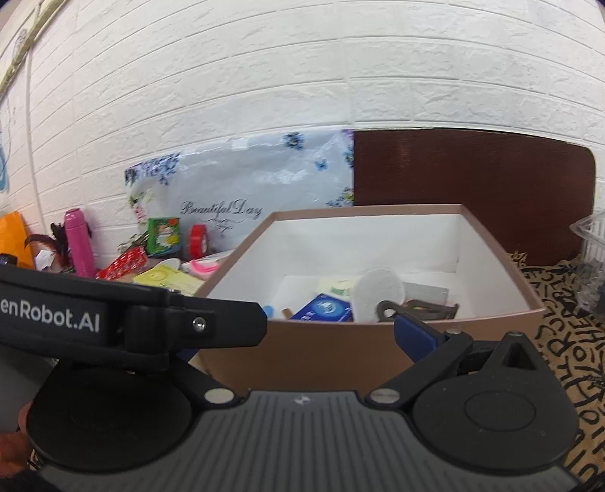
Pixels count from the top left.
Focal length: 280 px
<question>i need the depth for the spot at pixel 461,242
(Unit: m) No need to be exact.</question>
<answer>0.38 meters.</answer>
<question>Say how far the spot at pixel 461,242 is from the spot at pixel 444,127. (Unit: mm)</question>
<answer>174 millimeters.</answer>
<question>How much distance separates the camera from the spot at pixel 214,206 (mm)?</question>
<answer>490 millimeters.</answer>
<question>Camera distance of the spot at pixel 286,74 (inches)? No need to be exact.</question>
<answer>16 inches.</answer>
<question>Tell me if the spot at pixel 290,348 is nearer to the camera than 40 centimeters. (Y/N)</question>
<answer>Y.</answer>
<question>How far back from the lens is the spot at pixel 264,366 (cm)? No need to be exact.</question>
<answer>22 centimeters.</answer>
